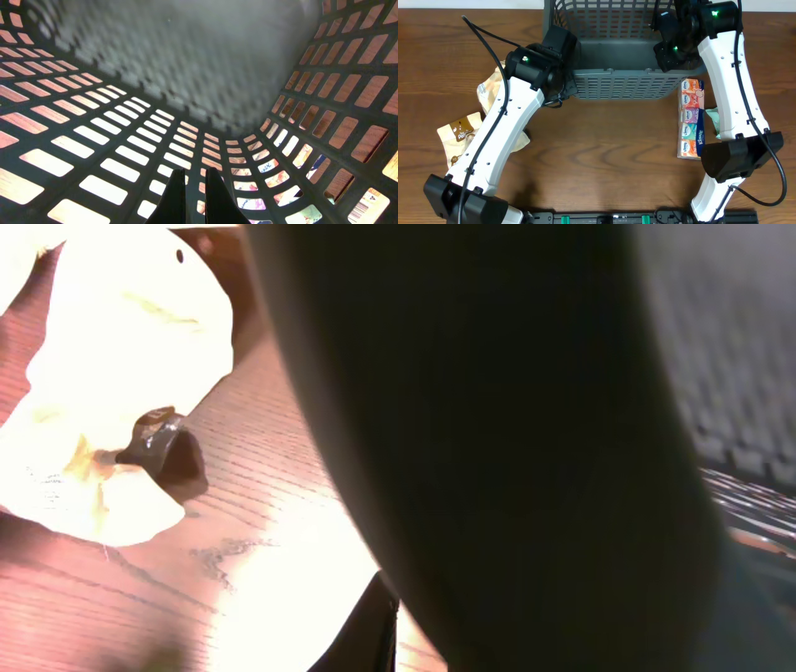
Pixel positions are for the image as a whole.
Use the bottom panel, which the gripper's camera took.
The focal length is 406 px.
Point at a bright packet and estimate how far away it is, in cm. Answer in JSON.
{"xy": [125, 361], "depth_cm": 23.3}
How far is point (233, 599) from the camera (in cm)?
31.6
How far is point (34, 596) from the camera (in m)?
0.30
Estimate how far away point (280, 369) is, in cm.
28.5
